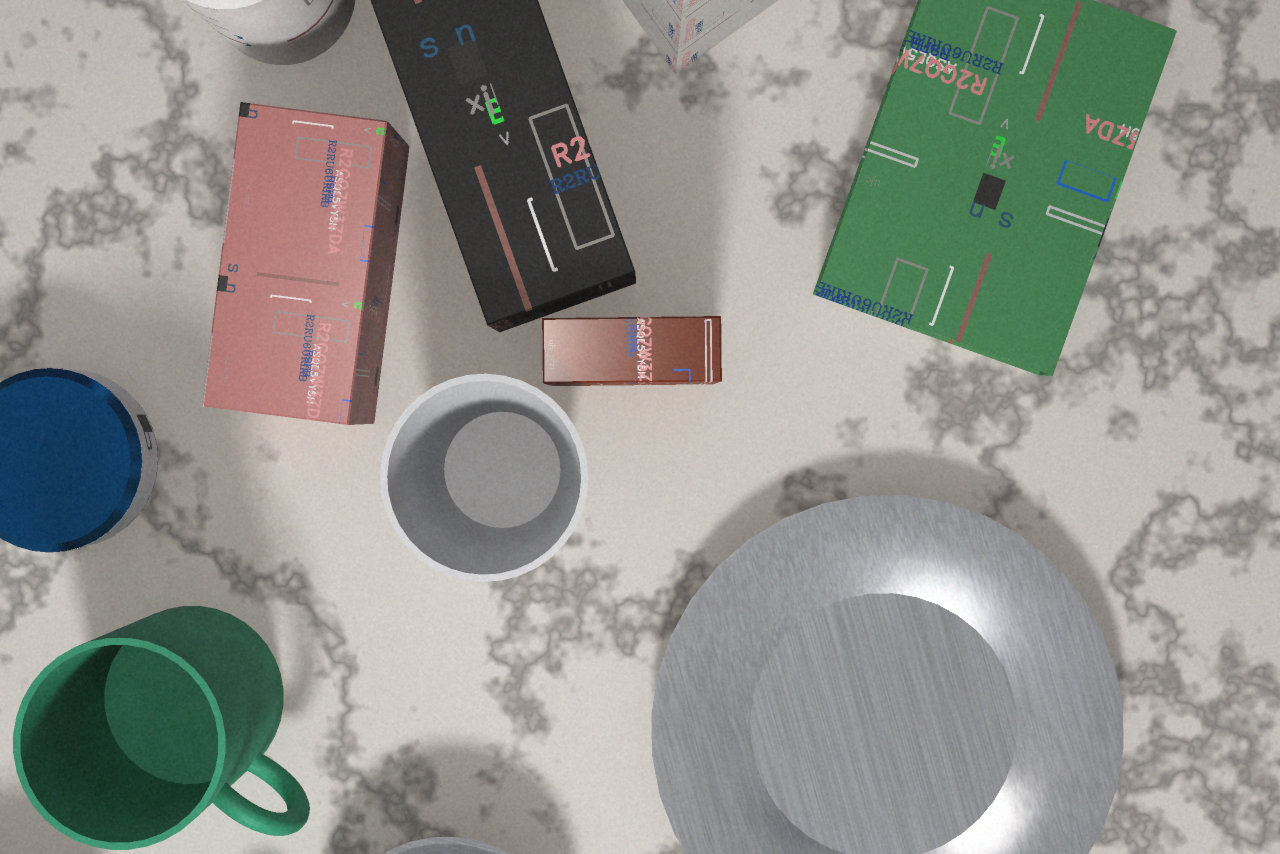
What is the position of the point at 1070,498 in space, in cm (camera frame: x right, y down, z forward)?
(20.6, 3.4, 81.9)

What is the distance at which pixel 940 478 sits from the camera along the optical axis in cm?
81.8

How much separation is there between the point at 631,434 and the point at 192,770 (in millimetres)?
264

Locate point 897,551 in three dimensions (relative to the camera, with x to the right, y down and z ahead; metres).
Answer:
(0.122, 0.059, 0.808)

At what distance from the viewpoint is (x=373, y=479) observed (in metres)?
0.818

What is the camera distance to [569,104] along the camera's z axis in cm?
74.9

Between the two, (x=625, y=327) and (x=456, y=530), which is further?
(x=456, y=530)

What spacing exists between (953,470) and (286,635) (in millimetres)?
329

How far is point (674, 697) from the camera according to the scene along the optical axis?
0.805 metres

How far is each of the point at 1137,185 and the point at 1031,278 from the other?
0.075 meters

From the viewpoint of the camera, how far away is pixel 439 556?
73.0cm

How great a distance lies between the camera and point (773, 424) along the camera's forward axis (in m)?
0.818

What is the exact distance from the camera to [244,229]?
0.744 metres

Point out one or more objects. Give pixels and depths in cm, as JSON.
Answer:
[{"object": "box", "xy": [306, 265], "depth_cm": 74.4}, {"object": "mug", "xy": [155, 731], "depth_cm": 81.6}]

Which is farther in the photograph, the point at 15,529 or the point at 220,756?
the point at 15,529

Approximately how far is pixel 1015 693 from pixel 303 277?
0.384m

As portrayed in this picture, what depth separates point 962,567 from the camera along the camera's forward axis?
0.808 m
